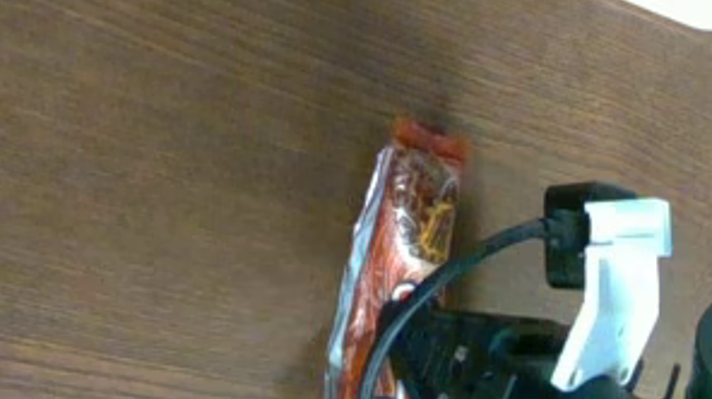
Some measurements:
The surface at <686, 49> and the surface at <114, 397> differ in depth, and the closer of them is the surface at <114, 397>.
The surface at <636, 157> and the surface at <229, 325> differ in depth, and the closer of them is the surface at <229, 325>.
